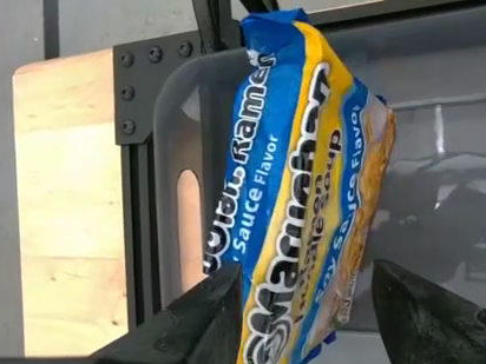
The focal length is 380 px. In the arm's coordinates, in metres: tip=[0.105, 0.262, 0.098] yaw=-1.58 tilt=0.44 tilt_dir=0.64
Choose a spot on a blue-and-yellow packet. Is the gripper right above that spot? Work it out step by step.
Blue-and-yellow packet: at (295, 202)
Spot straight below the gripper: (324, 269)
Gap right in the image ≈ -0.006 m
Gap up in the image ≈ 0.023 m
Image right, in the arm's axes = (cos(yaw), sin(yaw)) = (cos(-1.58), sin(-1.58)) = (-0.009, -1.000)
Image up, in the arm's axes = (-sin(yaw), cos(yaw)) = (1.000, -0.009)
Move = gap right * image right + gap up * image up = -0.006 * (-0.009, -1.000) + 0.023 * (1.000, -0.009) = (0.023, 0.006) m
New position = tip + move = (0.105, 0.262) + (0.023, 0.006) = (0.128, 0.268) m
Length of the move = sqrt(0.023^2 + 0.006^2) = 0.024 m
Lined up (within 0.02 m)? 0.024 >= 0.02, so no
